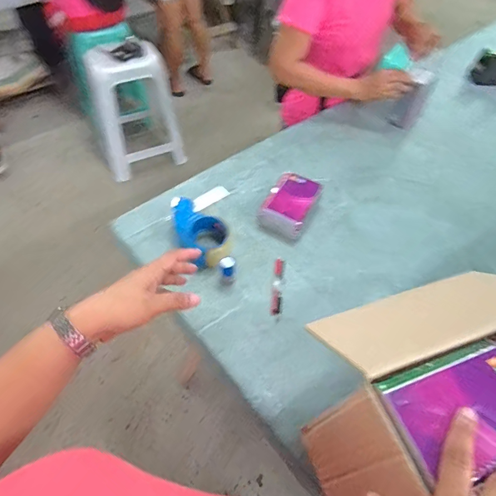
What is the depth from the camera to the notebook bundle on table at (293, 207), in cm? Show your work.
Opposite edges: (303, 176), (275, 233)
Actual size across the line of sight ≈ 14.2 cm
Size in the image = √((303 - 275)² + (233 - 176)²) = 64 px
Focal length ≈ 360 px
Distance = focal length × actual size / size in the image = 360 × 14.2 / 64 = 79.9 cm
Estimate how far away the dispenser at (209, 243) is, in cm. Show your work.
Opposite edges: (171, 200), (234, 274)
Actual size across the line of sight ≈ 20.0 cm
Size in the image = √((234 - 171)² + (274 - 200)²) = 97 px
Distance = focal length × actual size / size in the image = 360 × 20.0 / 97 = 74.2 cm
